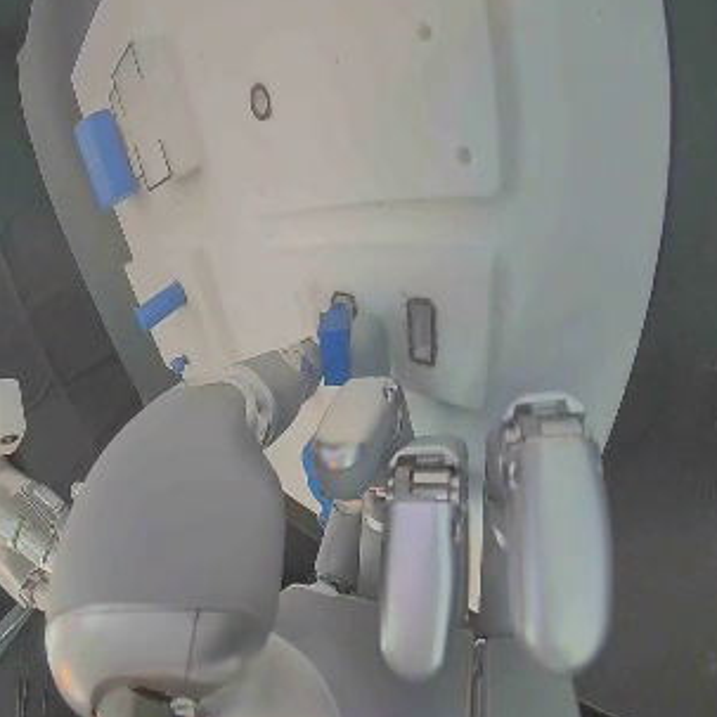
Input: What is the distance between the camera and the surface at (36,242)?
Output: 62.4 centimeters
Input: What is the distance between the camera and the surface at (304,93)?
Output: 10.4 centimeters
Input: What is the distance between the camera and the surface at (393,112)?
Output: 9.3 centimeters
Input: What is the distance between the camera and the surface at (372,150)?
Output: 10.2 centimeters
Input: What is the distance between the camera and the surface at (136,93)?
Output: 13.2 centimeters
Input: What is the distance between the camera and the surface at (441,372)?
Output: 12.9 centimeters
